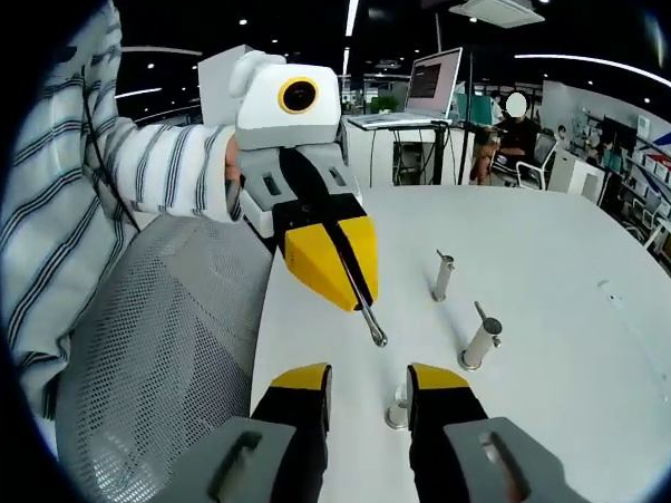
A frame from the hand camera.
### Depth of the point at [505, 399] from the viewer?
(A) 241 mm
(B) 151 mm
B

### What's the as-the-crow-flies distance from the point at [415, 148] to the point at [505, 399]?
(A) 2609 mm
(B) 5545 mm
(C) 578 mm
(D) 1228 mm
A

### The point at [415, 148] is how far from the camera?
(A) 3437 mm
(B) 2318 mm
B

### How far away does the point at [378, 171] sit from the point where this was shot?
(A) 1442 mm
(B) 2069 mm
B

